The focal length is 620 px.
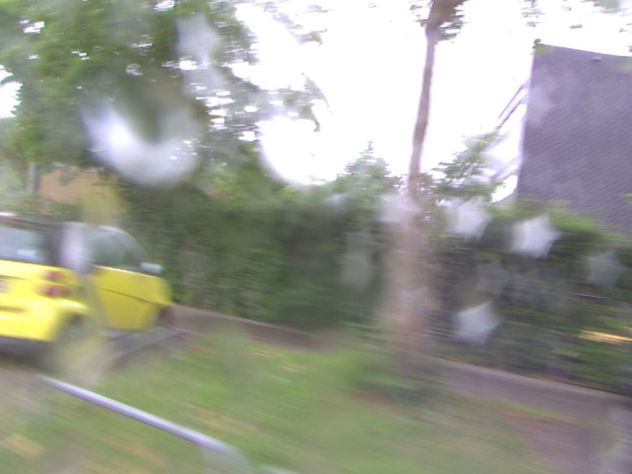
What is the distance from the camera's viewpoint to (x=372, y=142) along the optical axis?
2643 cm

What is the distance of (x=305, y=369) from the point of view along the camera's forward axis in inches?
294

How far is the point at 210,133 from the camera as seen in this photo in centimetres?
1573

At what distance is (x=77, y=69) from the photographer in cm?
1222

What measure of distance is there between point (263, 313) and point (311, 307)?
120cm

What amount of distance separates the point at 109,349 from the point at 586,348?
6.28 metres

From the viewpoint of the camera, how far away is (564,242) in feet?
27.6

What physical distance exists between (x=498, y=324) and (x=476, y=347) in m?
0.53

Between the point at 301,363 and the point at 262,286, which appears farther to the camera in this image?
the point at 262,286

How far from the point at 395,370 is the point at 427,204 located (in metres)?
1.61

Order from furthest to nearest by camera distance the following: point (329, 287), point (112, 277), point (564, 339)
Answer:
point (329, 287) → point (564, 339) → point (112, 277)

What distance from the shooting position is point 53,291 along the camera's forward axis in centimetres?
661

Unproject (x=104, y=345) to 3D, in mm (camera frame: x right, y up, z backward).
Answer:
(-2305, -1172, -7402)

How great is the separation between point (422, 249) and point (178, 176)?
11.2m

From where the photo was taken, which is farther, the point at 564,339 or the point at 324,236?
the point at 324,236

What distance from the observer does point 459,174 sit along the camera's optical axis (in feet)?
61.8

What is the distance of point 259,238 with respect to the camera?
12371 millimetres

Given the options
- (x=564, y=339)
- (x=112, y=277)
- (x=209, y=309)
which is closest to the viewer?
(x=112, y=277)

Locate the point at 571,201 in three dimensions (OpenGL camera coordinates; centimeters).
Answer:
(1227, 173, -2858)

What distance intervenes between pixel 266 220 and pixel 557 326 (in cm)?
608

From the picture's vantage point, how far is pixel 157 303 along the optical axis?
27.8 feet

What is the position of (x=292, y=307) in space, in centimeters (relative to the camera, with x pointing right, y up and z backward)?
(-41, -127, -1174)

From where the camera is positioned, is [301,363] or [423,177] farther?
[301,363]
